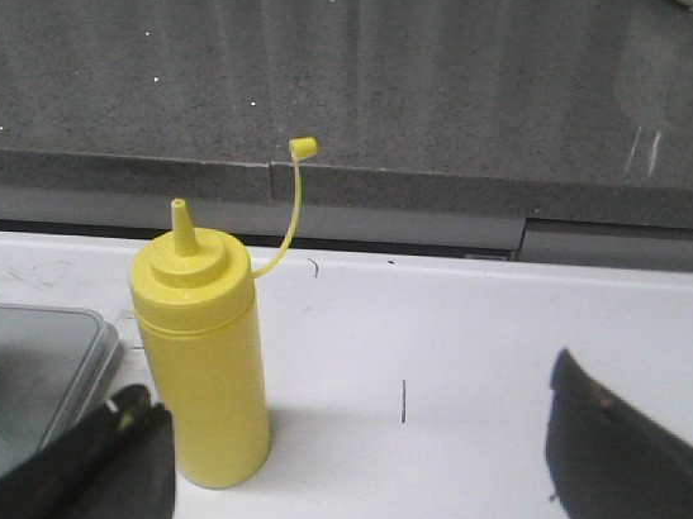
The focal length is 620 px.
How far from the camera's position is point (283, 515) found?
38.5 centimetres

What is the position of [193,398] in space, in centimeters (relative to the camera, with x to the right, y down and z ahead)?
(-8.3, 7.5, 33.7)

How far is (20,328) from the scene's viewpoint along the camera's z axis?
0.451 meters

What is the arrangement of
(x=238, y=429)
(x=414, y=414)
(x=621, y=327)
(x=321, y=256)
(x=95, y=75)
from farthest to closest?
1. (x=95, y=75)
2. (x=321, y=256)
3. (x=621, y=327)
4. (x=414, y=414)
5. (x=238, y=429)

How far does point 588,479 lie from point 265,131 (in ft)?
1.656

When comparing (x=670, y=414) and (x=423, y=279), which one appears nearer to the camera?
(x=670, y=414)

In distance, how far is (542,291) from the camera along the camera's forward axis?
1.792 ft

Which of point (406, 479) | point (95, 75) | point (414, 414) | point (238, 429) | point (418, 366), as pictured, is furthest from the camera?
point (95, 75)

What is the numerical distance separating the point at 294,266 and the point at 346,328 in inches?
3.55

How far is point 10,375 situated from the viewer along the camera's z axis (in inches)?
16.52

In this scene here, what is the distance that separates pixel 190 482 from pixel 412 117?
14.78 inches

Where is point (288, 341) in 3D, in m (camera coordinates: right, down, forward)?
(-0.046, 0.065, 0.497)

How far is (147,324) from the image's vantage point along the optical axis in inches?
12.16

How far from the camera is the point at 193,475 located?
15.41 inches

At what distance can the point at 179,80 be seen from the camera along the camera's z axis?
0.646 meters

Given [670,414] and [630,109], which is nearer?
[670,414]

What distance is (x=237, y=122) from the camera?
1.897ft

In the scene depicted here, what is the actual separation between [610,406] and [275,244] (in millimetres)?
511

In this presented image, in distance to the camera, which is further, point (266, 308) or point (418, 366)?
point (266, 308)

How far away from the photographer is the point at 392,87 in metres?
0.642

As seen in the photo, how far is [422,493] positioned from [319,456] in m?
0.071

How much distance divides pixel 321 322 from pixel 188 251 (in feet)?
0.731

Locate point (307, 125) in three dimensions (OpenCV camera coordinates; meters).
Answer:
(-0.036, -0.124, 0.576)
